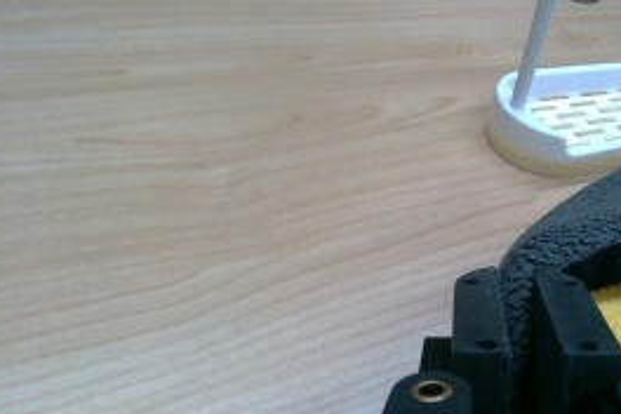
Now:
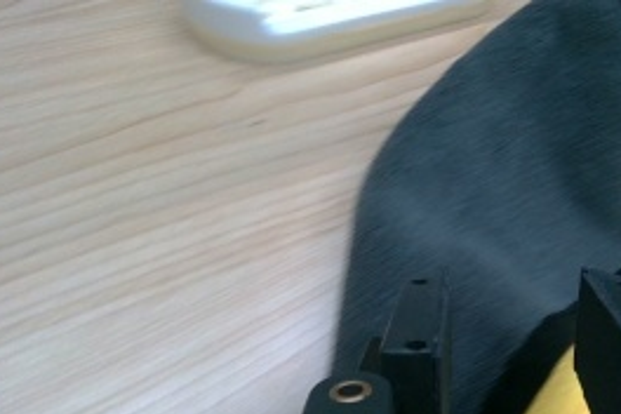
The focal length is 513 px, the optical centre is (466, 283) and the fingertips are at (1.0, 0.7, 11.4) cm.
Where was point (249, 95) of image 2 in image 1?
[544, 201]
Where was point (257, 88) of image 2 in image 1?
[549, 195]
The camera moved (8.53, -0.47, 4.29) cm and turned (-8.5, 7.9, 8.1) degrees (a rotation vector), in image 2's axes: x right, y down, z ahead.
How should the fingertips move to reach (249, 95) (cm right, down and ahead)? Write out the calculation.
In image 1: (544, 201)
Lens distortion: small
Corrected for the turn = (544, 201) rotated by (8.5, -7.9, -8.1) degrees = (456, 116)
Parallax in x = 456 − 249 = 207 px
Pixels from centre = 456 − 466 = -10 px
Depth = (focal length × move right − pixels from centre × move ahead) ÷ parallax = (513 × 8.53 − (-10) × 4.29) ÷ 207 = (4375.89 − (-42.9)) ÷ 207 = 4418.79 ÷ 207 = 21.3 cm
Right of the camera ≈ -9.2 cm
Down from the camera ≈ -7.9 cm
Offset = (right, down, depth) − fingertips = (-9.2, -7.9, 21.3) − (1.0, 0.7, 11.4) = (-10.2, -8.6, 9.9) cm
Would the fingertips close on that exact spot? no
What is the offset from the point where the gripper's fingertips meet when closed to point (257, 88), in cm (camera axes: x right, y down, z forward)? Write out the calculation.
In image 1: (549, 195)
Lens distortion: small
Corrected for the turn = (549, 195) rotated by (8.5, -7.9, -8.1) degrees = (460, 109)
Parallax in x = 460 − 257 = 203 px
Pixels from centre = 460 − 466 = -6 px
Depth = (focal length × move right − pixels from centre × move ahead) ÷ parallax = (513 × 8.53 − (-6) × 4.29) ÷ 203 = (4375.89 − (-25.74)) ÷ 203 = 4401.63 ÷ 203 = 21.7 cm
Right of the camera = (x − centre x) × depth ÷ focal length = (257 − 466) × 21.7 ÷ 513 = -8.8 cm
Down from the camera = (y − centre y) × depth ÷ focal length = (88 − 283) × 21.7 ÷ 513 = -8.2 cm
Offset = (right, down, depth) − fingertips = (-8.8, -8.2, 21.7) − (1.0, 0.7, 11.4) = (-9.8, -8.9, 10.3) cm
Would the fingertips close on that exact spot? no
